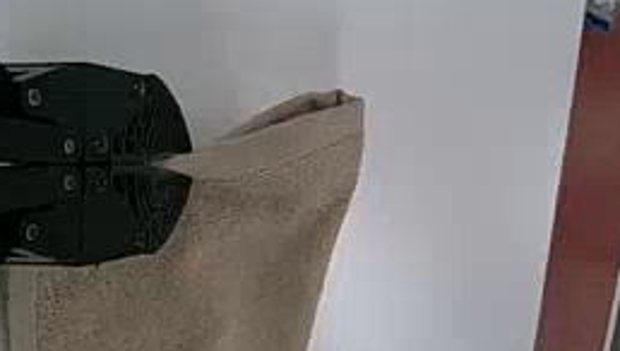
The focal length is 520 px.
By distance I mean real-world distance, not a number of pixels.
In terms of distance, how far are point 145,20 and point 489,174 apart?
0.306m

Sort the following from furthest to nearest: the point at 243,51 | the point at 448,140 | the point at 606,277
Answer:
the point at 606,277 → the point at 448,140 → the point at 243,51

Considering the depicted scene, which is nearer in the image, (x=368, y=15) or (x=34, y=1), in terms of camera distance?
(x=34, y=1)

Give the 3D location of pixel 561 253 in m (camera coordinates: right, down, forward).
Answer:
(1.205, 0.376, 2.389)

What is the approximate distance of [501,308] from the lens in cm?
50.4

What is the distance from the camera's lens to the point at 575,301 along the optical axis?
2605 millimetres

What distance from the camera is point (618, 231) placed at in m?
2.717

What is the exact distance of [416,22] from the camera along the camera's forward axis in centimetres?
34.6

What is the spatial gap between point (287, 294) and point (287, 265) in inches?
0.82

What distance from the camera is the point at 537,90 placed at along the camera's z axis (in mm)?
448

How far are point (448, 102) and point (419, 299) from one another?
0.530 ft

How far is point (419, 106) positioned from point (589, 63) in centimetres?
215.7

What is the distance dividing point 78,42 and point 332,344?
256 mm

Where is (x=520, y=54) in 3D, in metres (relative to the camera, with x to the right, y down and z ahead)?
(0.178, -0.103, 0.421)

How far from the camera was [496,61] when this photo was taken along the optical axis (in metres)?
0.405

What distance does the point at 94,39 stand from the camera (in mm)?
238

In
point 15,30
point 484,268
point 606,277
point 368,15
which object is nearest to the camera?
point 15,30

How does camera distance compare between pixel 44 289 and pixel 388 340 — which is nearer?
pixel 44 289

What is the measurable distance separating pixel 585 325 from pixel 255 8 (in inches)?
119.85

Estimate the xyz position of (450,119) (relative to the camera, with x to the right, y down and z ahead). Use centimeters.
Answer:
(10.8, -4.3, 38.9)

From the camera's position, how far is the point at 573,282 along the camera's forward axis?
2.534m

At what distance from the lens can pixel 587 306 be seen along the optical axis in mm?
2695

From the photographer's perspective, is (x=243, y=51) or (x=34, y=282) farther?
(x=243, y=51)
